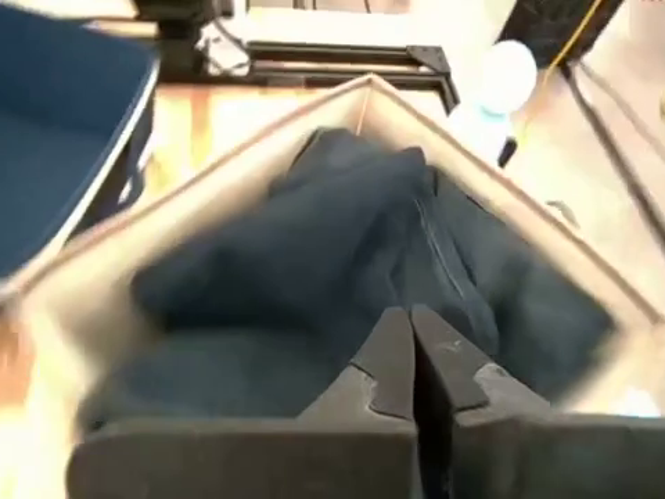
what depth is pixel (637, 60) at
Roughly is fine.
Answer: 219 centimeters
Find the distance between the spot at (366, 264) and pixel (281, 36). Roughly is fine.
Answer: 46 centimeters
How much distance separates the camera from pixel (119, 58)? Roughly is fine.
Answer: 45 centimeters
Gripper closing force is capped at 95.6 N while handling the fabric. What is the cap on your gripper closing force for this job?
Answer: 95.6 N
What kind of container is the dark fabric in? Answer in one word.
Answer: Box
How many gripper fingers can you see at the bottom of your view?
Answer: There are two gripper fingers.
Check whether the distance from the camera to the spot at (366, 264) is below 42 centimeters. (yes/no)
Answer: yes
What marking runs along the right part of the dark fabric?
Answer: A thin, lighter line like a seam or zipper runs along it.
